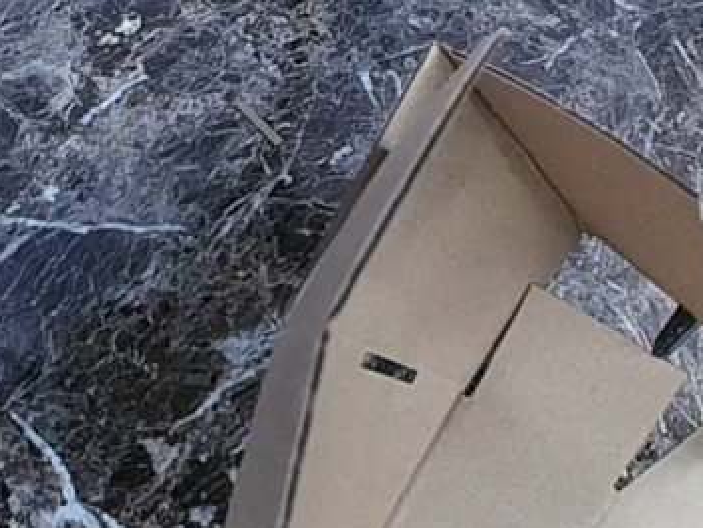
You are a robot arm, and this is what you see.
Question: Along the viewing direction, how far away is point (193, 135)? A rough figure will do.
Answer: ~31 cm

Question: Pick the nearer of point (120, 465) and point (251, 296).
Answer: point (120, 465)

Question: distance from camera to point (318, 38)? A rough figure will do.
Answer: ~36 cm

Question: What's the z-distance of point (233, 181) from the camera? A rough figure will do.
Answer: ~31 cm

Question: Tell me the distance from the viewpoint to point (644, 489). A rough figure will do.
Answer: ~27 cm

Question: What depth does the camera see point (441, 501) at? A rough figure will do.
Answer: ~22 cm

